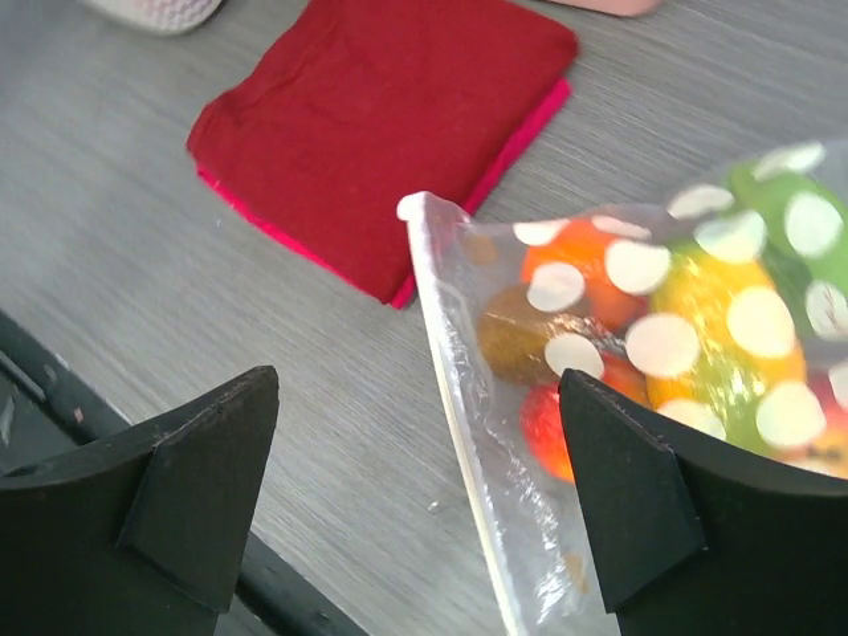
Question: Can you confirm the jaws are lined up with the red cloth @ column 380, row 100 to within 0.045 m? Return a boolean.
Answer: False

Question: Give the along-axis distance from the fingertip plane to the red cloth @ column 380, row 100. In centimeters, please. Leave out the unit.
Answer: 28.6

